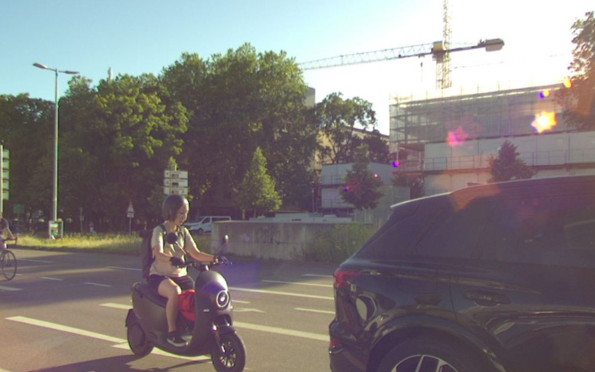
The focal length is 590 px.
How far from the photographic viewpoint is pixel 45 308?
9609 millimetres

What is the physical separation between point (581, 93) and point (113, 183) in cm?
5166

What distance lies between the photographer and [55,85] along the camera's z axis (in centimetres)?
2884

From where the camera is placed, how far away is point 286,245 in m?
16.8

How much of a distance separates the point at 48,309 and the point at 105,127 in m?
53.7

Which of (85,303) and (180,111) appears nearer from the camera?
(85,303)

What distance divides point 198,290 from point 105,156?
61091 millimetres

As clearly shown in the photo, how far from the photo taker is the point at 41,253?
24.5 meters

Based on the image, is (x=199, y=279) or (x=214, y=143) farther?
(x=214, y=143)

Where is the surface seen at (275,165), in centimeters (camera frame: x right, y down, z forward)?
(-293, -254, 7750)

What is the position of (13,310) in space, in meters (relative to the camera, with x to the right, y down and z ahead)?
(-4.63, 1.96, 9.38)

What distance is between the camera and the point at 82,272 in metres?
15.7

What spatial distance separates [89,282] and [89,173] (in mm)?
48680

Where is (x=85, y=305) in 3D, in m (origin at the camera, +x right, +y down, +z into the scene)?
(-3.65, 1.98, 9.92)

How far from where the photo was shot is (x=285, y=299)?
399 inches

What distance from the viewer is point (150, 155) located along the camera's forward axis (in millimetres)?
60925

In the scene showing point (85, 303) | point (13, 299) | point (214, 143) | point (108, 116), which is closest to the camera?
point (85, 303)

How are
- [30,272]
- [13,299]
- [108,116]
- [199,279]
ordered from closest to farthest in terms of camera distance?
[199,279] → [13,299] → [30,272] → [108,116]

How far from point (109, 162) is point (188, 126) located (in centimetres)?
1091

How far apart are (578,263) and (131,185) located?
6414 cm

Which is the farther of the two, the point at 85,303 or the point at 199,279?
the point at 85,303

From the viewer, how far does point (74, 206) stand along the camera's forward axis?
66.6m

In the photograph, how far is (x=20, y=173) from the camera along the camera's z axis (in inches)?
3037
